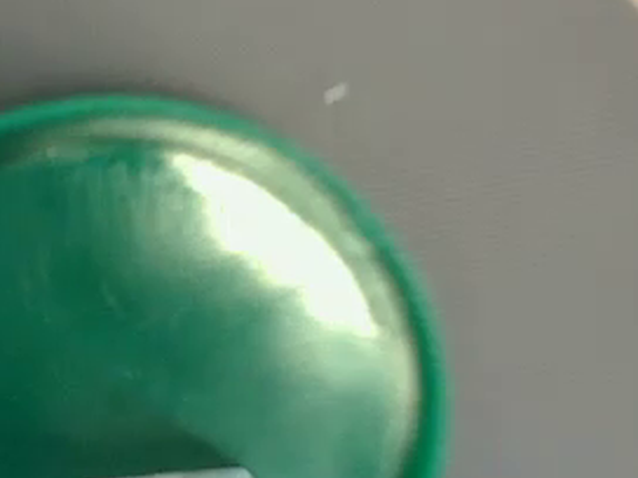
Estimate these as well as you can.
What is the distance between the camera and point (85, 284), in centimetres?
17.3 centimetres
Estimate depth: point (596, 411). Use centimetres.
19.2 centimetres
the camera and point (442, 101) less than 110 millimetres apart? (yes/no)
no
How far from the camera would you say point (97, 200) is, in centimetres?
17.0 centimetres
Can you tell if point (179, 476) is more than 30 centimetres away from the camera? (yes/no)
no
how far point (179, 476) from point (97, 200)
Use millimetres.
38 millimetres
